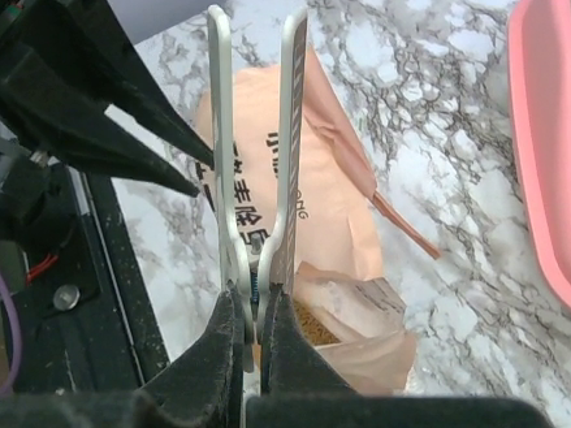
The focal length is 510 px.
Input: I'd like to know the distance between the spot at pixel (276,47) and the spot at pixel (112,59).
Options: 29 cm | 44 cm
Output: 44 cm
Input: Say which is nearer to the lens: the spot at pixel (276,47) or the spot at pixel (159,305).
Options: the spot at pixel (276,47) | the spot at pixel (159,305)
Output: the spot at pixel (159,305)
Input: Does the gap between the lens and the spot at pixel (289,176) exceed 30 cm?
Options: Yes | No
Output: No
